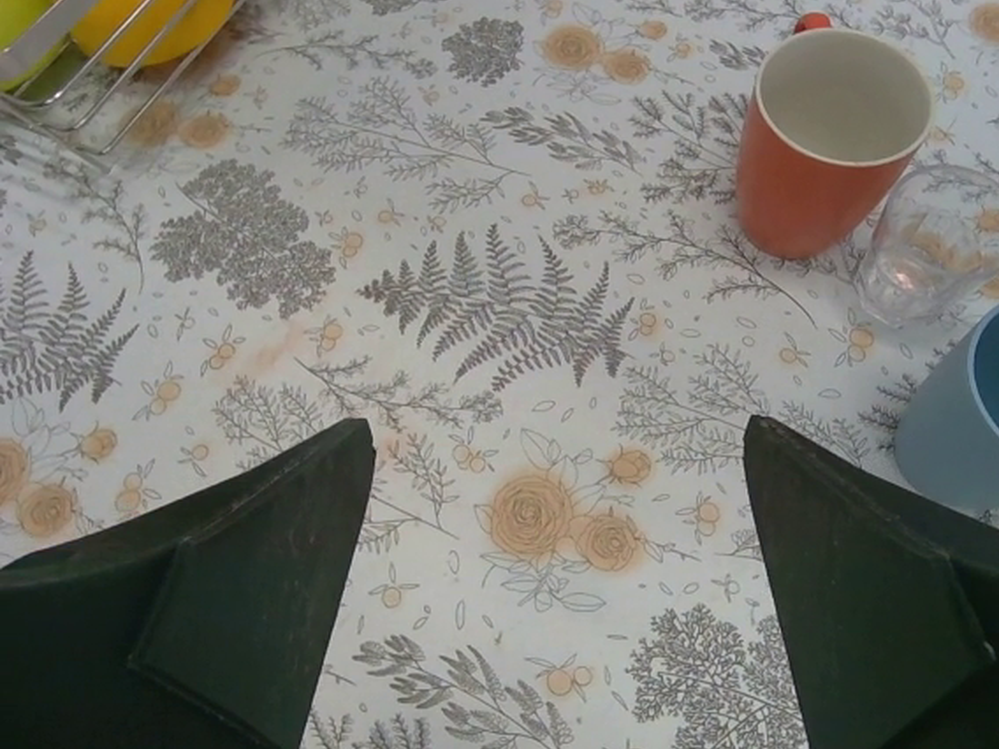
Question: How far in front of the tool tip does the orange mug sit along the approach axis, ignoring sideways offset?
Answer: 23.8 centimeters.

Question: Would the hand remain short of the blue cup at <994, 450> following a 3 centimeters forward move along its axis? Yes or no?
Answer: Yes.

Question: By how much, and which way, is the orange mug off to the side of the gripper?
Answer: Right 14.2 centimeters.

